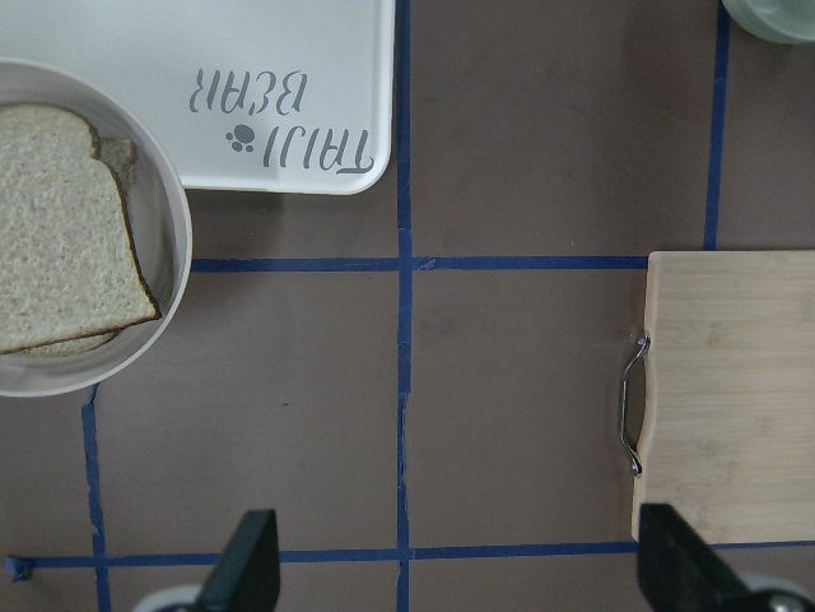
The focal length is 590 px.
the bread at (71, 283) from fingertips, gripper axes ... left by 20 centimeters, up by 6 centimeters, forward by 17 centimeters
